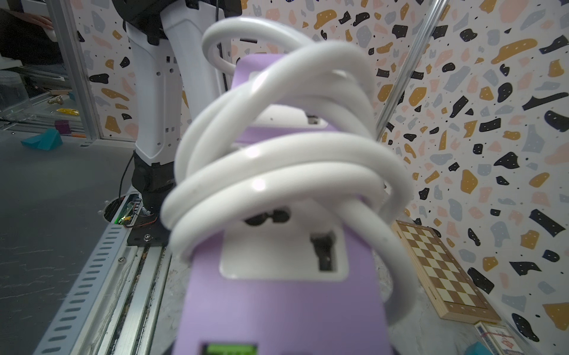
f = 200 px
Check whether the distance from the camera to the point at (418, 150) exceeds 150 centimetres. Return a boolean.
False
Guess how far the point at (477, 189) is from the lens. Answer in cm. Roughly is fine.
54
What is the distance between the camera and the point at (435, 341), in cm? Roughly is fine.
37
